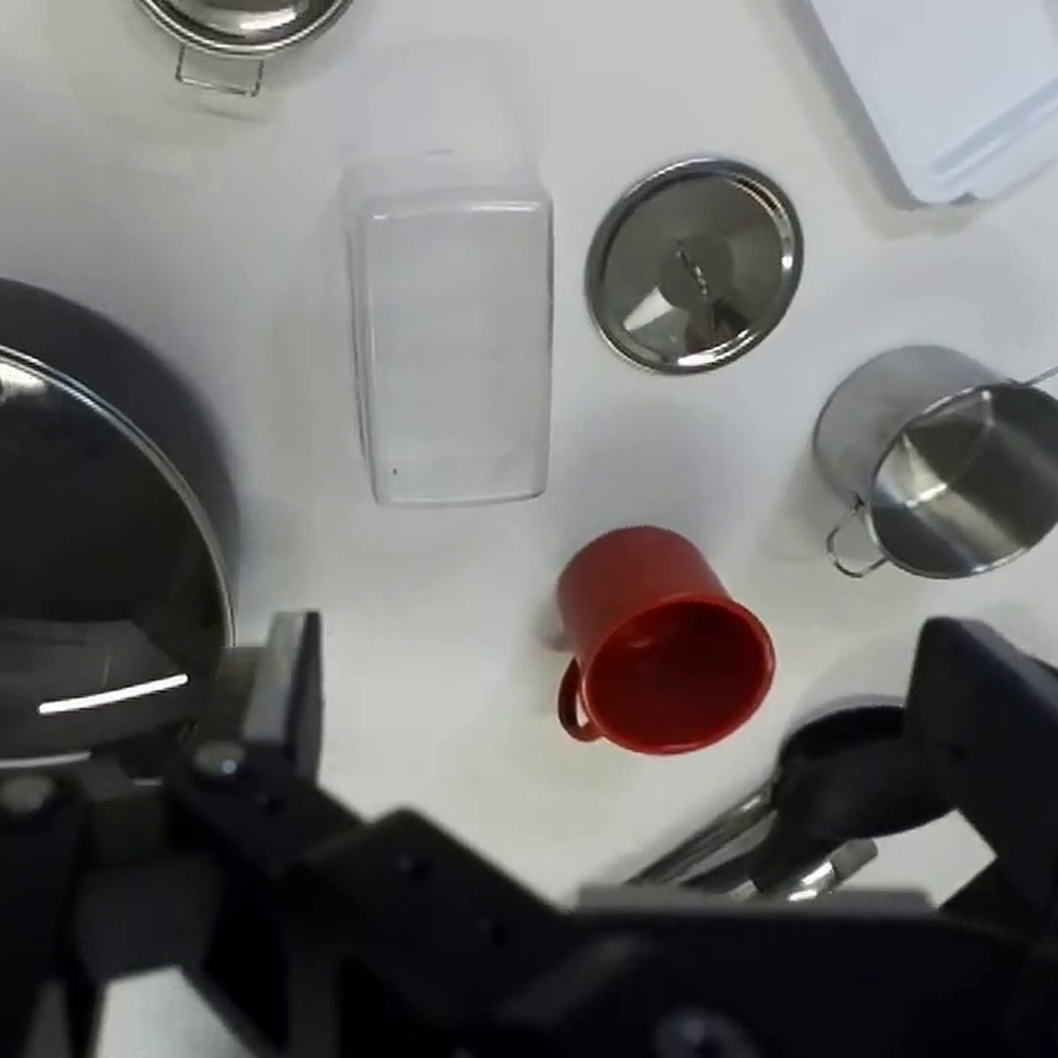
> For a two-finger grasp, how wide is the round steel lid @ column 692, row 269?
approx. 9.6 cm
